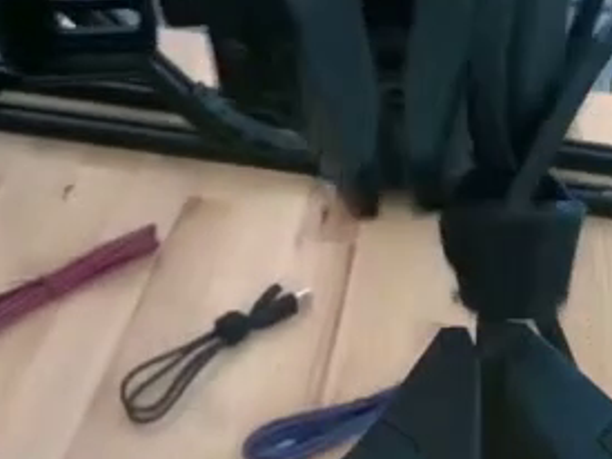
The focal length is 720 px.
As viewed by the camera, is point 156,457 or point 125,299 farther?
point 125,299

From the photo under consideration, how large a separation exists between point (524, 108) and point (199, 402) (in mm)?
389

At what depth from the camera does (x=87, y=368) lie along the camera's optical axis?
477 mm

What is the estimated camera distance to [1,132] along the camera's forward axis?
2.107ft

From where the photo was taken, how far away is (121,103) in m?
0.65

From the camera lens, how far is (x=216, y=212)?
0.57m

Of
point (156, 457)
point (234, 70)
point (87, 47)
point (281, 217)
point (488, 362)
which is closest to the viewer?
point (488, 362)

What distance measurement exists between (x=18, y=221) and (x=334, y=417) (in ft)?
0.95

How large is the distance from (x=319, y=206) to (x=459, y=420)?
20.01 inches

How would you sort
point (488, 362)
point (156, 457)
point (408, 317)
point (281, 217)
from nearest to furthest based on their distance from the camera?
point (488, 362), point (156, 457), point (408, 317), point (281, 217)

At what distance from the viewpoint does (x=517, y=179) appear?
0.324 ft

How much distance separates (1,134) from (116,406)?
29.4 centimetres

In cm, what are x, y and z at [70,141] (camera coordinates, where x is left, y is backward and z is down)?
(19.2, -63.3, -7.3)

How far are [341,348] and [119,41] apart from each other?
13.06 inches

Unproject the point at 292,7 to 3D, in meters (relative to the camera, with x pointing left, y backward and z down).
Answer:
(0.002, -0.119, -0.036)

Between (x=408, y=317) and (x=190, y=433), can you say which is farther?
(x=408, y=317)

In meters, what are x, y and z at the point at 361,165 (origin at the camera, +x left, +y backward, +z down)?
(-0.008, -0.102, -0.009)

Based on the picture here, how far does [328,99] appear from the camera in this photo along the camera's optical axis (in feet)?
0.36

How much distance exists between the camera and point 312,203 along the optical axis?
58.2 cm

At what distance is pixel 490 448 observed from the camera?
3.43 inches

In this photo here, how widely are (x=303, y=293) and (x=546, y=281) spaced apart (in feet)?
1.36

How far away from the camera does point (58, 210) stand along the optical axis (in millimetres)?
576

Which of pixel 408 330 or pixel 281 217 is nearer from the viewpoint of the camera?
pixel 408 330
